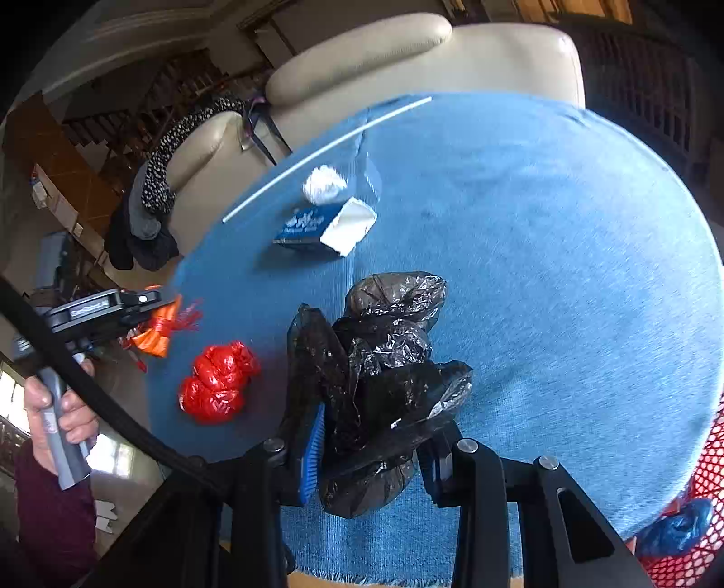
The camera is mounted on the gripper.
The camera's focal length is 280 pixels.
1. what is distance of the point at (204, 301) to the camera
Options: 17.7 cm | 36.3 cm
36.3 cm
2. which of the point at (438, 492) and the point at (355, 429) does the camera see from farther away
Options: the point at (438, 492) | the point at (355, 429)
the point at (355, 429)
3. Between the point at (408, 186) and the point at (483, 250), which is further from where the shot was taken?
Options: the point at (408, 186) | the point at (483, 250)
the point at (408, 186)
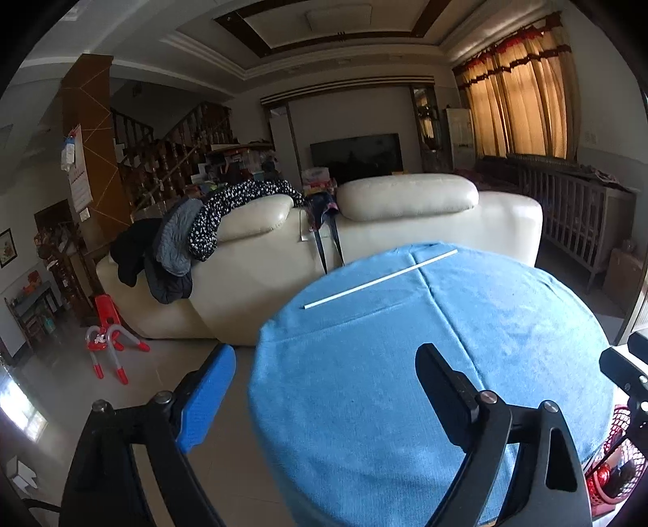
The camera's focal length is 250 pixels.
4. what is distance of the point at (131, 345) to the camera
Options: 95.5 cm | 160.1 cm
160.1 cm
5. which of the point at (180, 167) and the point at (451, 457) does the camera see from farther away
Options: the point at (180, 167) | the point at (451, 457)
the point at (180, 167)
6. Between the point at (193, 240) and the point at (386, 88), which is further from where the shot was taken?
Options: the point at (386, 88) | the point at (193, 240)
the point at (386, 88)
